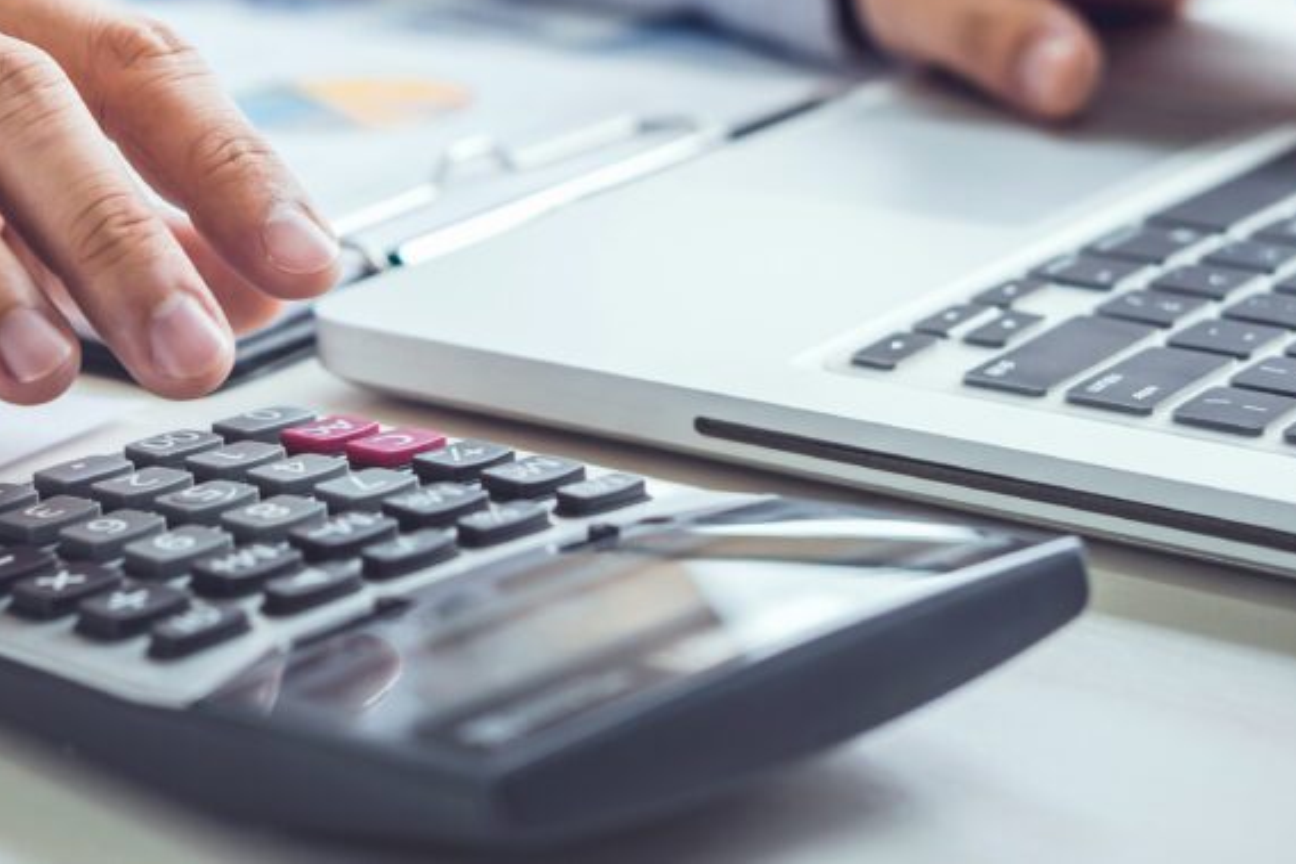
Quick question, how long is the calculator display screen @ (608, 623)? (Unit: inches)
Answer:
4.6
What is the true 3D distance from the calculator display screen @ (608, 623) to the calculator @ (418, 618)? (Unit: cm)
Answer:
2.9
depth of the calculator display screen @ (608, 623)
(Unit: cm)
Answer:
55.3
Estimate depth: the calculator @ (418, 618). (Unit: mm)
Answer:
562
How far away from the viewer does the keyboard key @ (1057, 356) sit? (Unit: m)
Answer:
0.657
